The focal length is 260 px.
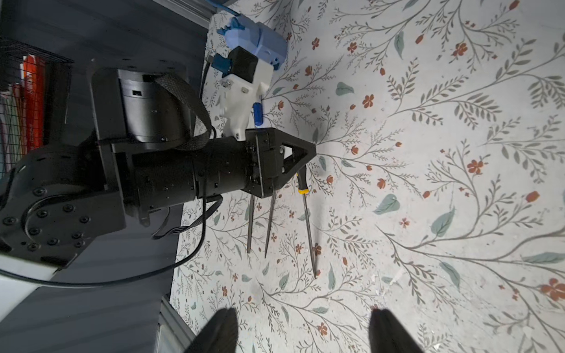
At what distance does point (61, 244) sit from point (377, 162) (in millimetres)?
314

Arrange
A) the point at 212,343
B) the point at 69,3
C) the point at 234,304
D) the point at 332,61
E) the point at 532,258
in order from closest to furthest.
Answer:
1. the point at 212,343
2. the point at 532,258
3. the point at 332,61
4. the point at 234,304
5. the point at 69,3

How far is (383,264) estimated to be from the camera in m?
0.299

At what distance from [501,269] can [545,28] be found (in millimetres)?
200

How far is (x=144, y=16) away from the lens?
2.099ft

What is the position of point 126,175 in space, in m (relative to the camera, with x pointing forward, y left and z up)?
(0.240, 0.132, 0.001)

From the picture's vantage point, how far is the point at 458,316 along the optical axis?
0.239 metres

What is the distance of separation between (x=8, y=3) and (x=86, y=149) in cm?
49.1

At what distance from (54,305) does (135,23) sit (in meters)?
0.608

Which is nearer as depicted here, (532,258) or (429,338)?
(532,258)

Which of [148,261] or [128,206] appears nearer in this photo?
[128,206]

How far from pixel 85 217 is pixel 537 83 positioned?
0.394 meters

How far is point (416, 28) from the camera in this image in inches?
11.54

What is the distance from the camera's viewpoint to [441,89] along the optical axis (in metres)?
0.267

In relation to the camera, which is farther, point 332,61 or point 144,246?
point 144,246

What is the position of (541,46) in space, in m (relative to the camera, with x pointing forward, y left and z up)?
(0.208, -0.226, 0.106)

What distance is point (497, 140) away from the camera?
22.6 centimetres

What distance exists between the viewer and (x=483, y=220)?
9.06 inches

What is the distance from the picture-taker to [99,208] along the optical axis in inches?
9.07

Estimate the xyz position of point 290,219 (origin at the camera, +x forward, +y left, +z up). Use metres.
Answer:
(0.420, -0.014, -0.063)

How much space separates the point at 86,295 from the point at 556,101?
0.876m

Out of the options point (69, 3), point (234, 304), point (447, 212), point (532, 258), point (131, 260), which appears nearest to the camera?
point (532, 258)

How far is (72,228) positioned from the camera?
22.7cm
